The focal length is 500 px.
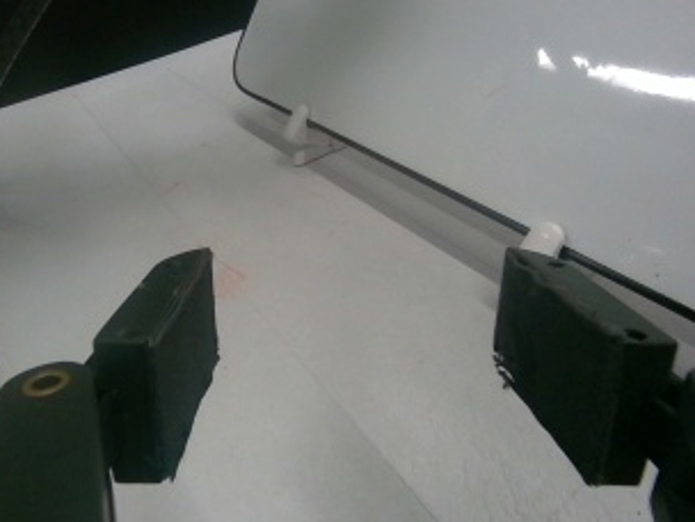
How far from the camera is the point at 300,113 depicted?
0.961ft

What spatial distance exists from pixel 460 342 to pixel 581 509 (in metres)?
0.066

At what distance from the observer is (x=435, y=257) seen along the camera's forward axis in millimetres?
231

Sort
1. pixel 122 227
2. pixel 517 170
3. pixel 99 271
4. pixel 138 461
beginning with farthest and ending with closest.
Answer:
pixel 122 227, pixel 99 271, pixel 517 170, pixel 138 461

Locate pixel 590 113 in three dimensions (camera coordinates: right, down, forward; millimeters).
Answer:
(87, -53, 183)

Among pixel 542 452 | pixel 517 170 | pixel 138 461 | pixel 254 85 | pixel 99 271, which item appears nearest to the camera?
pixel 138 461

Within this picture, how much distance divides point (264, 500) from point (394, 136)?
6.71 inches

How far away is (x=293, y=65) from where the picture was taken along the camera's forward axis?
0.309 m

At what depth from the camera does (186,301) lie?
7.9 centimetres

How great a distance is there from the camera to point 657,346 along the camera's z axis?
7.0 centimetres

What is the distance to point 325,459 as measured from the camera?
162 mm

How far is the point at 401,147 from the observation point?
0.241 m

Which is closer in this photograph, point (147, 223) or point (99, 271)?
point (99, 271)

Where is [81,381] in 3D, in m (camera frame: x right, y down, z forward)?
(-0.035, 0.016, 0.063)

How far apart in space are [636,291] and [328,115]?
7.07 inches

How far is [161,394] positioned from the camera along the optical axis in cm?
6.7

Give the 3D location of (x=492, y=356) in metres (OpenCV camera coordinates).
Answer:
(0.053, 0.035, 0.187)

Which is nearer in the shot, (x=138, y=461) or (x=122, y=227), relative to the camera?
(x=138, y=461)

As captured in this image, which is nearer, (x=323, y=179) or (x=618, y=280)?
(x=618, y=280)

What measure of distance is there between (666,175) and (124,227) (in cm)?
25.8

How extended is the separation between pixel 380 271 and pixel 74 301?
15.1 centimetres

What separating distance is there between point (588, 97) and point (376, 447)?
0.144 metres

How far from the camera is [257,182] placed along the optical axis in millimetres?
302
